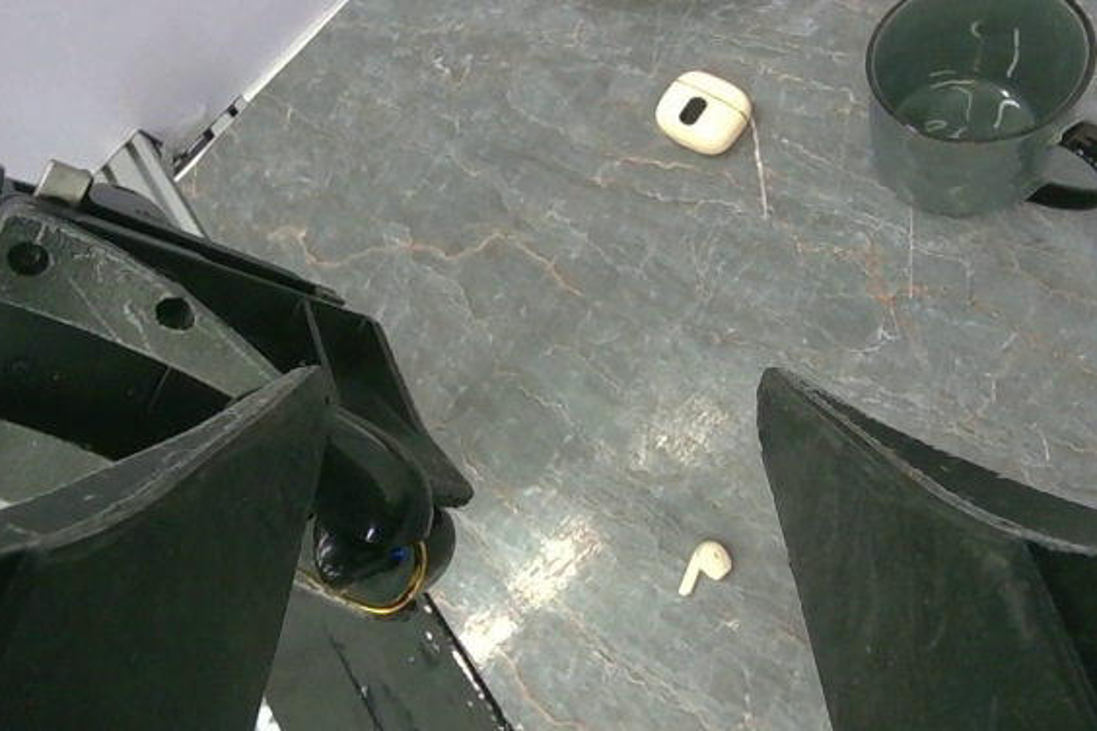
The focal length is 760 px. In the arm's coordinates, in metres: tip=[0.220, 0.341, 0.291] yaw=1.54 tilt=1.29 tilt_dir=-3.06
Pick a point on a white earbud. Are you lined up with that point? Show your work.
White earbud: pixel (712, 560)
Spot straight below the gripper: (743, 520)
Error right in the picture ≈ -0.015 m
Error up in the picture ≈ -0.019 m
Picture right, in the arm's axes = (cos(yaw), sin(yaw)) = (cos(1.54), sin(1.54)) = (0.031, 1.000)
Picture up, in the arm's axes = (-sin(yaw), cos(yaw)) = (-1.000, 0.031)
Move = error right × picture right + error up × picture up = -0.015 × (0.031, 1.000) + (-0.019) × (-1.000, 0.031) = (0.019, -0.016) m
Goal = tip + move = (0.220, 0.341) + (0.019, -0.016) = (0.239, 0.325) m
Distance to move = √(0.019² + (-0.016)²) = 0.025 m
Lined up (within 0.02 m)? 0.025 ≥ 0.02, so no
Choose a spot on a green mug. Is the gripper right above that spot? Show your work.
Green mug: pixel (979, 65)
Spot straight below the gripper: (743, 520)
Error right in the picture ≈ 0.146 m
Error up in the picture ≈ 0.209 m
Picture right, in the arm's axes = (cos(yaw), sin(yaw)) = (cos(1.54), sin(1.54)) = (0.031, 1.000)
Picture up, in the arm's axes = (-sin(yaw), cos(yaw)) = (-1.000, 0.031)
Move = error right × picture right + error up × picture up = 0.146 × (0.031, 1.000) + 0.209 × (-1.000, 0.031) = (-0.204, 0.152) m
Goal = tip + move = (0.220, 0.341) + (-0.204, 0.152) = (0.016, 0.493) m
Distance to move = √((-0.204)² + 0.152²) = 0.254 m
Lined up (within 0.02 m)? 0.254 ≥ 0.02, so no
